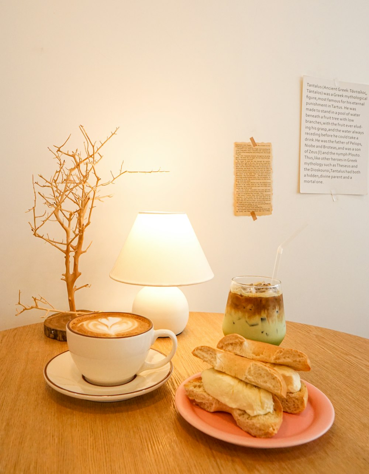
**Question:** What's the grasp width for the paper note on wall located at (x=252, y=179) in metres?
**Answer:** The paper note on wall located at (x=252, y=179) has a width of 0.088 meters.

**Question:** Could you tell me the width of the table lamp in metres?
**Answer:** Width-wise, the table lamp comes in at 0.203 meters.

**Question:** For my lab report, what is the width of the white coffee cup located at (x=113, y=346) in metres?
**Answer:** To grasp the white coffee cup located at (x=113, y=346), the gripper must open about 0.092 meters.

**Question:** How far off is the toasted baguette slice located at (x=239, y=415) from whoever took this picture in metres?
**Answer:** From the lens, the toasted baguette slice located at (x=239, y=415) is about 0.671 meters away.

